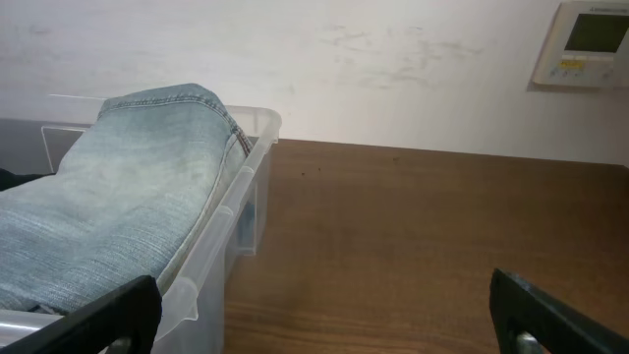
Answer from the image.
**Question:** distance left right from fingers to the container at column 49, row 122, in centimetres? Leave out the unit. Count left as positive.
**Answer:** +31.2

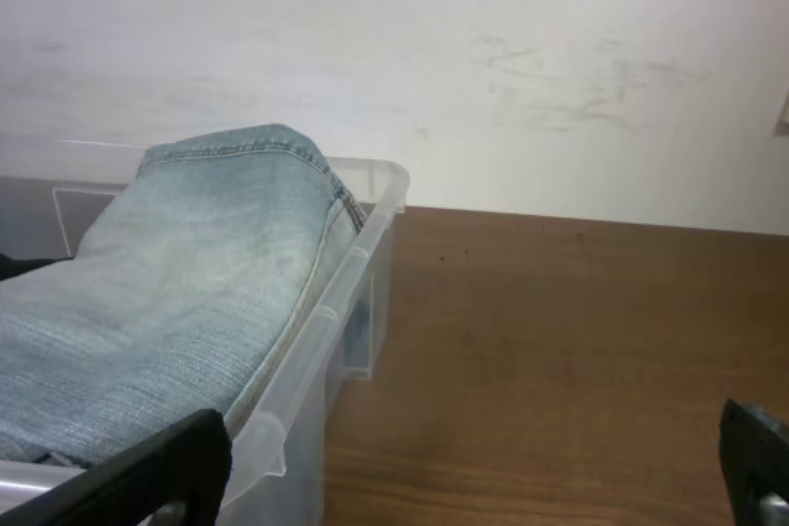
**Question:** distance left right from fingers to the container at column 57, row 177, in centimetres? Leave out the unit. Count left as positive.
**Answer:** +31.7

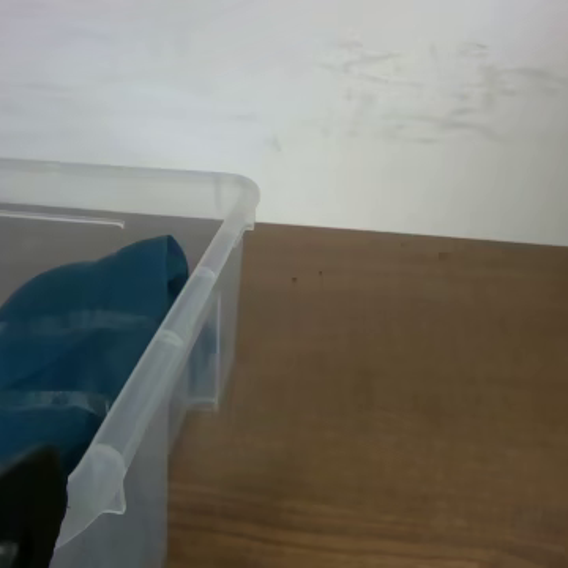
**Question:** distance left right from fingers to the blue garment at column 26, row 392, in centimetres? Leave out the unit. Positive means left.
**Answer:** +14.0

